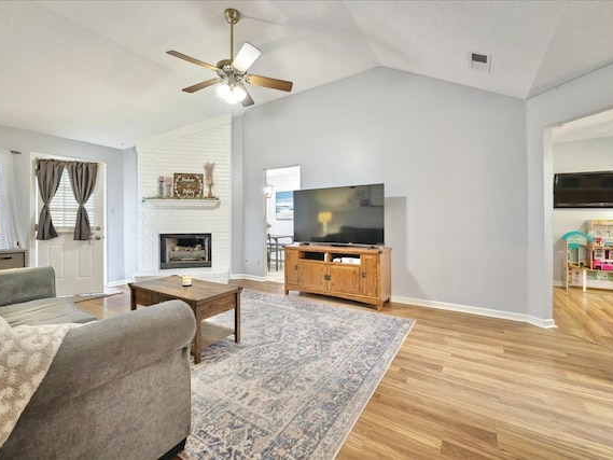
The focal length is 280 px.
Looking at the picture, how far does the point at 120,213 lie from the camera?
197 inches

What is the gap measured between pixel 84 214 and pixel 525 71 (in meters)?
5.91

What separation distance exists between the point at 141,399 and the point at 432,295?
3406 mm

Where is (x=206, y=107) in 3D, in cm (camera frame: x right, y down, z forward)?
(-168, -205, 460)

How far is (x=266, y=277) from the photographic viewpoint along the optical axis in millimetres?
5219

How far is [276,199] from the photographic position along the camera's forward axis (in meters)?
8.04

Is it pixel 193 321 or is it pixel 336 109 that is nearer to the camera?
pixel 193 321

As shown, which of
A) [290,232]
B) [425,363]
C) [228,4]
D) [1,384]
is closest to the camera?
[1,384]

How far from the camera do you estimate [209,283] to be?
2663 millimetres

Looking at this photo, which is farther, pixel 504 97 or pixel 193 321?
pixel 504 97

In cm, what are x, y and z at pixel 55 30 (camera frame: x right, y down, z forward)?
(-241, -191, 259)

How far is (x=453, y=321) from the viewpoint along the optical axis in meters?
3.14

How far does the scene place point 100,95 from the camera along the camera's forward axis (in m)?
3.55

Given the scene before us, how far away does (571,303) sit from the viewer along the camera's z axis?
3869 millimetres

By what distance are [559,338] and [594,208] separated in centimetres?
323

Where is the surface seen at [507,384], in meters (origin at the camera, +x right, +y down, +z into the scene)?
(1.38, 1.06, 1.97)

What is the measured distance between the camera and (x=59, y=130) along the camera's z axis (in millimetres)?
4080

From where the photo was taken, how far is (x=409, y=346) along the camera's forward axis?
252 centimetres

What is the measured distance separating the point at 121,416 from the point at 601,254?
639 centimetres

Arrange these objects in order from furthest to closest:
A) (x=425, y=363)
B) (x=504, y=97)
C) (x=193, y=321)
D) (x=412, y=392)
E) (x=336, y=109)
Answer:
1. (x=336, y=109)
2. (x=504, y=97)
3. (x=425, y=363)
4. (x=412, y=392)
5. (x=193, y=321)

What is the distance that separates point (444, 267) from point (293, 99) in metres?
3.50

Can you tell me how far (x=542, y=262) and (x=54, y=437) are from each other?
153 inches

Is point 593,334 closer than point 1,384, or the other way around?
point 1,384
